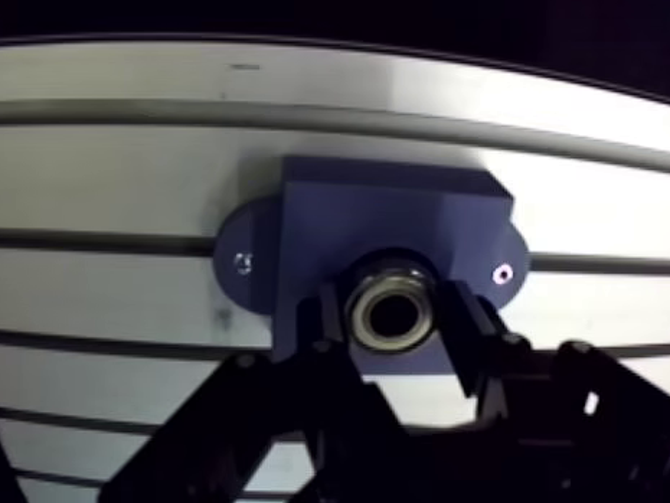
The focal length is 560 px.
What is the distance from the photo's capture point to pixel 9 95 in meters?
0.160

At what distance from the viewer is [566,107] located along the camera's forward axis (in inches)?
7.31

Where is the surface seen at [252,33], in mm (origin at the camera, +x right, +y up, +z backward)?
(-25, 70, -166)

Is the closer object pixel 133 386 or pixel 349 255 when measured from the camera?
pixel 349 255

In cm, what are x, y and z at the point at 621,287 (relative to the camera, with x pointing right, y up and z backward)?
(13.2, -1.6, -23.0)

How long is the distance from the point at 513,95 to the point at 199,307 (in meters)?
0.141

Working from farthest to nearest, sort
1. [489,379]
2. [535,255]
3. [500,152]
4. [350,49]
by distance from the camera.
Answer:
[535,255], [500,152], [350,49], [489,379]

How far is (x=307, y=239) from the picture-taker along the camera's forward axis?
0.173 m

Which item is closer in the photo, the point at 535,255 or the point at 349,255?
the point at 349,255

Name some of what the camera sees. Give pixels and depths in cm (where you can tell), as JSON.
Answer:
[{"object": "screw", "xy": [505, 273]}, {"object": "bearing", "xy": [392, 303], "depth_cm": 18.0}, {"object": "blue housing", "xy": [388, 211], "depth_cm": 17.2}]

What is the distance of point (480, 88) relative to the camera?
179 mm

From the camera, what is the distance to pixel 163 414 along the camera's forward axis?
0.237 meters

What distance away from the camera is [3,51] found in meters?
0.153

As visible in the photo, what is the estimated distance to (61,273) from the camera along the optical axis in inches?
7.73

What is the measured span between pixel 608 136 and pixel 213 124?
0.147 meters

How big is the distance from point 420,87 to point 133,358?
0.157 meters

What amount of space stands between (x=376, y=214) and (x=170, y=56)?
83mm

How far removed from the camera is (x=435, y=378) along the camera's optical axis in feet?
0.795
